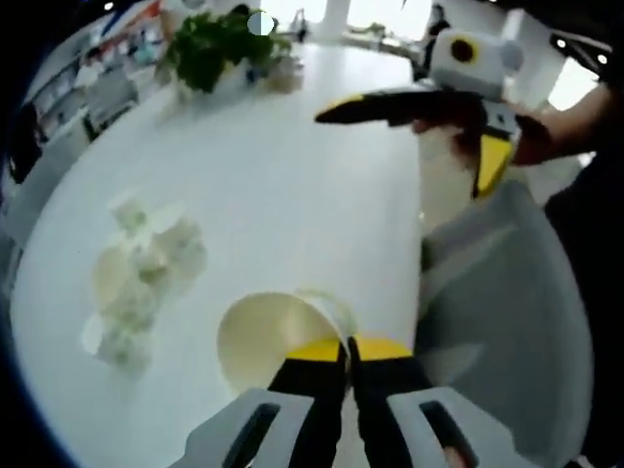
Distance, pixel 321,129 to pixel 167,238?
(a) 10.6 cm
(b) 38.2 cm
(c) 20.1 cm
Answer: b
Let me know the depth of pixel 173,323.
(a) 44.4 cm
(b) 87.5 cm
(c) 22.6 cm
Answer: c
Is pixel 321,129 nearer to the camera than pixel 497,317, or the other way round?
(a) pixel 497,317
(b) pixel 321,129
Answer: a
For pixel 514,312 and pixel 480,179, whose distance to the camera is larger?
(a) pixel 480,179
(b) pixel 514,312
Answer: b
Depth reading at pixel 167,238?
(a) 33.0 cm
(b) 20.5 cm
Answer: b
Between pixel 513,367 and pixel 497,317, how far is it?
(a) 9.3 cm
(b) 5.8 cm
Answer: b
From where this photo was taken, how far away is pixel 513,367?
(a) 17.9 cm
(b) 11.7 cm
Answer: b
